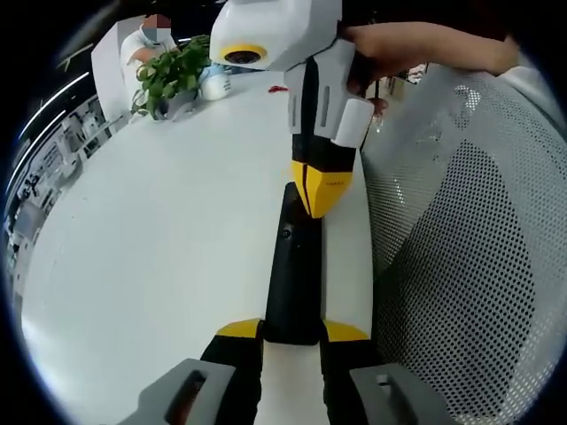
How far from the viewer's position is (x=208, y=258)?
0.16 metres

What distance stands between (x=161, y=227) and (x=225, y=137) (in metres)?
0.20

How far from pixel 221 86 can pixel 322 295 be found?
2.190 ft

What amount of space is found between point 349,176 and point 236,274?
0.12m

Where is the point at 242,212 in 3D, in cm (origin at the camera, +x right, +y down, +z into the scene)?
(-5.3, -1.5, 18.9)

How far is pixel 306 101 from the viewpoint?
0.372ft

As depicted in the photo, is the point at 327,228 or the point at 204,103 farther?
the point at 204,103

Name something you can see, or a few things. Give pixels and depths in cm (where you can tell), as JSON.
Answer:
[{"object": "potted plant", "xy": [171, 76]}, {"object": "white table", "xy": [151, 248], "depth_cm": 16.2}, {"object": "black remote", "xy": [294, 266], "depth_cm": 14.3}]

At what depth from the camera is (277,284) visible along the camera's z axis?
0.14m

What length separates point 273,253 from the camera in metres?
0.16

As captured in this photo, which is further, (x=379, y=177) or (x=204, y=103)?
(x=204, y=103)

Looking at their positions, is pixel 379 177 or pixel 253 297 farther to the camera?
pixel 379 177

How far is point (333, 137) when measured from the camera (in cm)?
9.7

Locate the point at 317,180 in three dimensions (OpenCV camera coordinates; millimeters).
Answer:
(17, -32, 125)

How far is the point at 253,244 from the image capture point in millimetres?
166

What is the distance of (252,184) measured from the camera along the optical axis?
0.21 meters

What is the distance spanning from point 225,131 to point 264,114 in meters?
0.10

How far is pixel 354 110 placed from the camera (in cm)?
8.1
